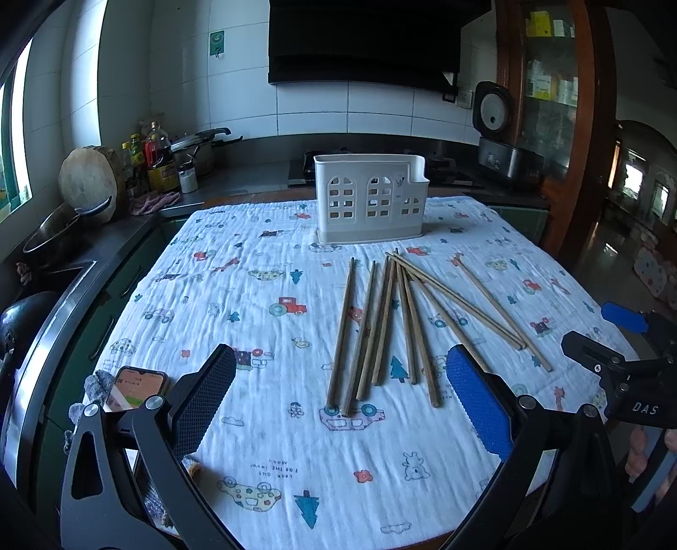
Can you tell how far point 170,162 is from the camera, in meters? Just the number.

0.747

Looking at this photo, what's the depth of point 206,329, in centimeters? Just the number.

27.7

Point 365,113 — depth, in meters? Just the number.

1.070

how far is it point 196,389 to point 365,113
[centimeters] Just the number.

128.8

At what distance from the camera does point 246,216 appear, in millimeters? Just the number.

547

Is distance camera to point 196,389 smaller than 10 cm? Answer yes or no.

Yes

